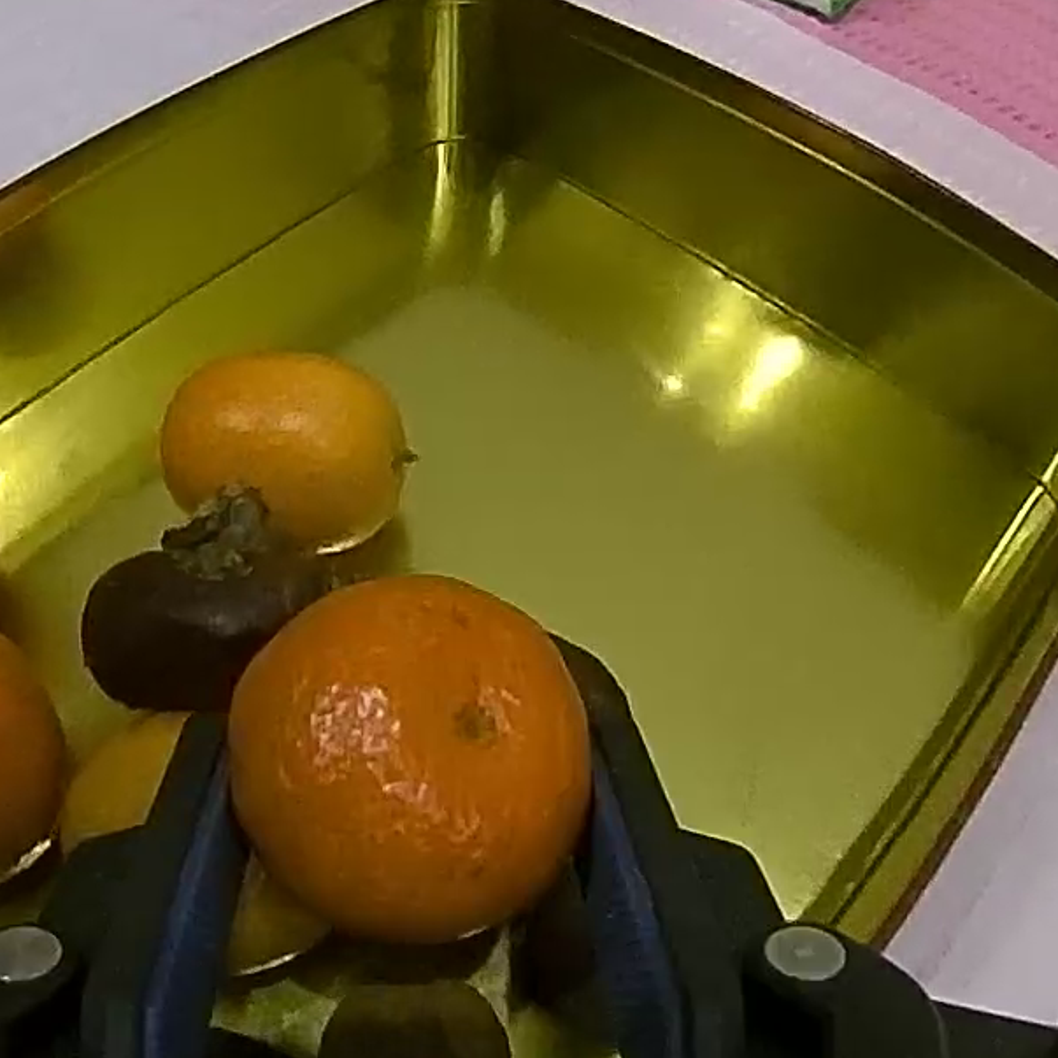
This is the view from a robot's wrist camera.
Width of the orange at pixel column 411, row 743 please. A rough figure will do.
4 centimetres
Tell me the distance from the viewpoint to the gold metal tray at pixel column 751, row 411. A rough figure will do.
21 centimetres
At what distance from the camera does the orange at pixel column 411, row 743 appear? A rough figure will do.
10 centimetres
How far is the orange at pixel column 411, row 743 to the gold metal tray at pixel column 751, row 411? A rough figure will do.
13 centimetres
